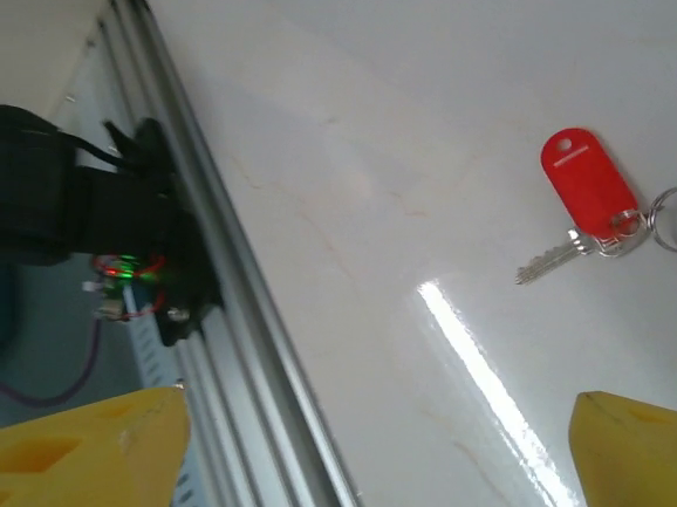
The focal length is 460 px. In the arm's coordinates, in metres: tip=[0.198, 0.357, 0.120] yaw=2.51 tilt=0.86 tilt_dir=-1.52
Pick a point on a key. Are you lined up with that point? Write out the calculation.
Key: at (589, 187)
Spot straight below the gripper: (541, 370)
Offset right in the picture ≈ 0.023 m
Offset up in the picture ≈ 0.069 m
Picture right, in the arm's axes = (cos(yaw), sin(yaw)) = (cos(2.51), sin(2.51)) = (-0.807, 0.590)
Picture up, in the arm's axes = (-sin(yaw), cos(yaw)) = (-0.590, -0.807)
Move = offset right * picture right + offset up * picture up = 0.023 * (-0.807, 0.590) + 0.069 * (-0.590, -0.807) = (-0.059, -0.042) m
New position = tip + move = (0.198, 0.357) + (-0.059, -0.042) = (0.139, 0.315) m
Length of the move = sqrt((-0.059)^2 + (-0.042)^2) = 0.072 m
Lined up (within 0.02 m)? 0.072 >= 0.02, so no
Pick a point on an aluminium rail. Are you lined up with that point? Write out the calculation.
Aluminium rail: at (223, 317)
Spot straight below the gripper: (541, 370)
Offset right in the picture ≈ -0.212 m
Offset up in the picture ≈ 0.020 m
Picture right, in the arm's axes = (cos(yaw), sin(yaw)) = (cos(2.51), sin(2.51)) = (-0.807, 0.590)
Picture up, in the arm's axes = (-sin(yaw), cos(yaw)) = (-0.590, -0.807)
Move = offset right * picture right + offset up * picture up = -0.212 * (-0.807, 0.590) + 0.020 * (-0.590, -0.807) = (0.159, -0.141) m
New position = tip + move = (0.198, 0.357) + (0.159, -0.141) = (0.357, 0.216) m
Length of the move = sqrt(0.159^2 + (-0.141)^2) = 0.213 m
Lined up (within 0.02 m)? 0.213 >= 0.02, so no
